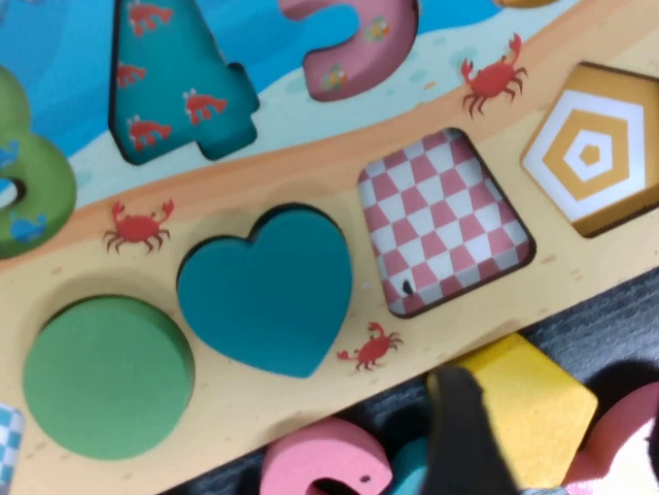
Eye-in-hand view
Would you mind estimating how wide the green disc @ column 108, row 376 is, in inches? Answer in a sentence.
The estimated width of the green disc @ column 108, row 376 is 1.3 in.
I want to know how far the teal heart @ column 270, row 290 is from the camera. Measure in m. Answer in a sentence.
The depth of the teal heart @ column 270, row 290 is 0.128 m.
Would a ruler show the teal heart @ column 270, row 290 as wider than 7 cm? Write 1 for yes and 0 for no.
0
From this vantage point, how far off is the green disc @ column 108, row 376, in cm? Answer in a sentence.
Along the camera's viewing axis, the green disc @ column 108, row 376 is 13.0 cm out.
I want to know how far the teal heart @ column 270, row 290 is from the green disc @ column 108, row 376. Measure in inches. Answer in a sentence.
As the crow flies, the teal heart @ column 270, row 290 to the green disc @ column 108, row 376 is 1.5 in.
